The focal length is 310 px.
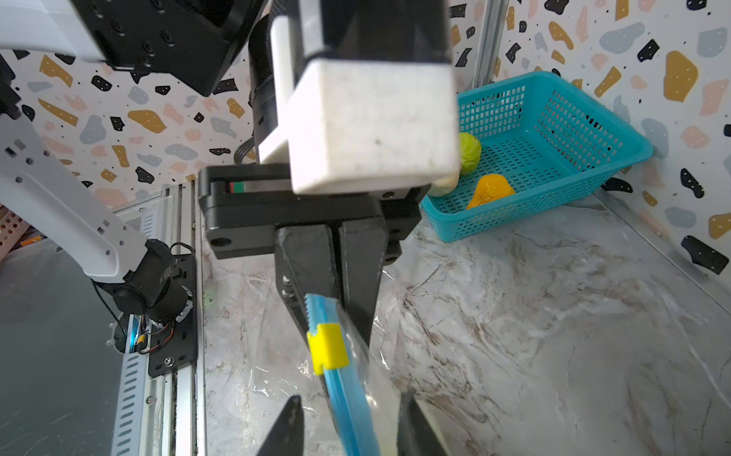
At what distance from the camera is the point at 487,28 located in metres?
0.700

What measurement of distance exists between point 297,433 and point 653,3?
2.091ft

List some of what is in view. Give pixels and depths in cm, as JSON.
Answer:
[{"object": "blue zip strip", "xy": [346, 420], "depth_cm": 10.0}, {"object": "yellow slider", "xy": [327, 347], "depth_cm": 10.7}]

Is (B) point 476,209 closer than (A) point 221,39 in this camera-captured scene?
No

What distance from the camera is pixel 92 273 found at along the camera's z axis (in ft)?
1.179

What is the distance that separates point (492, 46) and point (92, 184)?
2.999 ft

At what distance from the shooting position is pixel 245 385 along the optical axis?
43.2 cm

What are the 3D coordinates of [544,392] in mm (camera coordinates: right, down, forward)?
(221, 191, 396)

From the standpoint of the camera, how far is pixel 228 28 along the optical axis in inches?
5.52

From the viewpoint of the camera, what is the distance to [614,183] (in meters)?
0.575

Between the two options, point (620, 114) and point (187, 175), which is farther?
point (187, 175)

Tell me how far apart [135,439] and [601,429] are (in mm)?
582

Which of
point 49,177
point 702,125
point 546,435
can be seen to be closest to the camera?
point 49,177

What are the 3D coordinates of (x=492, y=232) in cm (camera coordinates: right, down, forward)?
(21.4, 0.7, 54.3)

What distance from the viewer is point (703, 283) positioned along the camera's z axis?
0.472 metres

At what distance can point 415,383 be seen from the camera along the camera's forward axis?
415 millimetres

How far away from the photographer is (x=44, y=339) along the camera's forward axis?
502 mm

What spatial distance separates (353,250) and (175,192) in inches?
28.14
